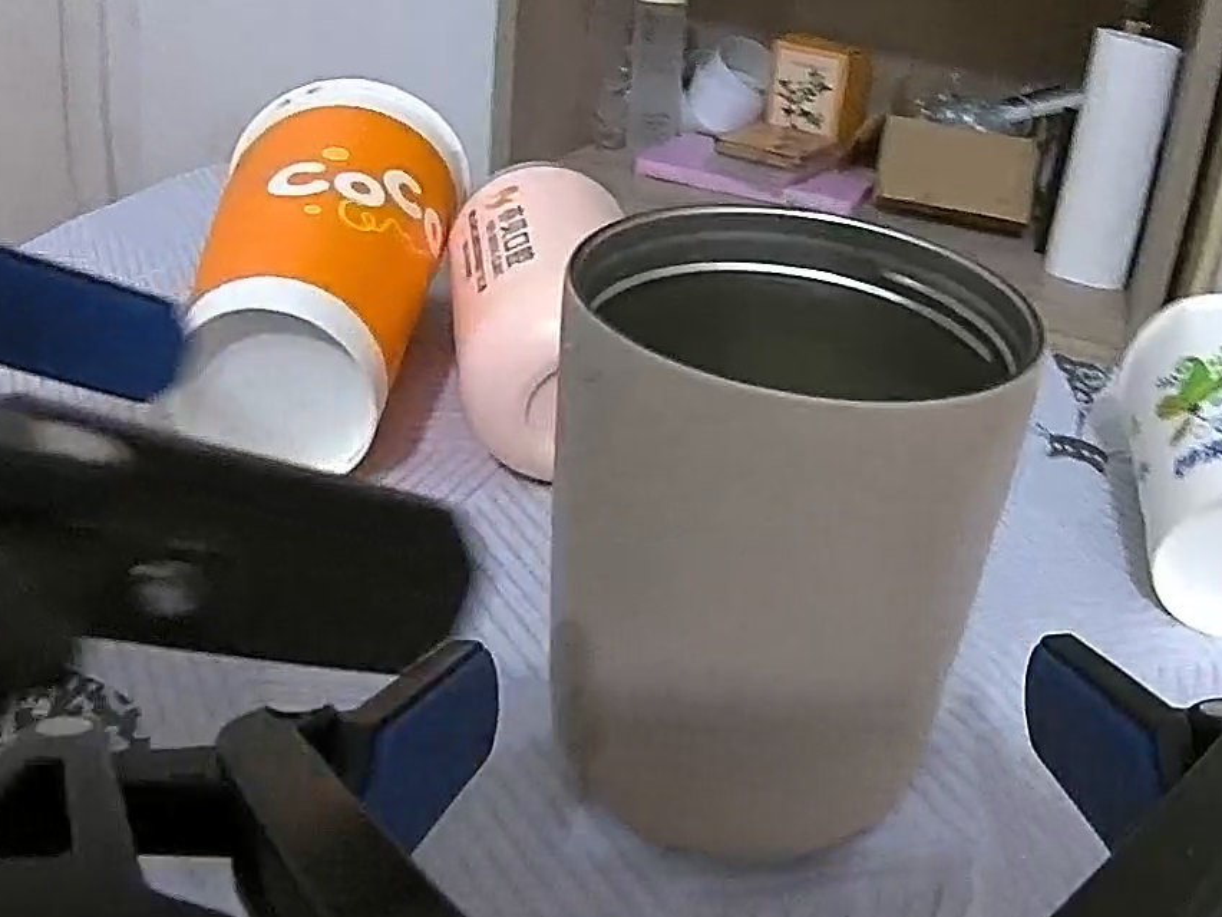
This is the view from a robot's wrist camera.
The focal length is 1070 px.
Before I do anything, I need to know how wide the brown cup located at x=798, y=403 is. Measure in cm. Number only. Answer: 6.7
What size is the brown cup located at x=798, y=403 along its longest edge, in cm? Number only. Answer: 11.4
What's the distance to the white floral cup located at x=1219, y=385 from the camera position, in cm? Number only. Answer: 26.5
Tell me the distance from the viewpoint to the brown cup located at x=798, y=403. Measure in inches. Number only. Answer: 5.2
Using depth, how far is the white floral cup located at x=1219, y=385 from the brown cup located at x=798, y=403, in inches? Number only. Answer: 7.0
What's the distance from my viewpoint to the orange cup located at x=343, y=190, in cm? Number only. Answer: 28.1
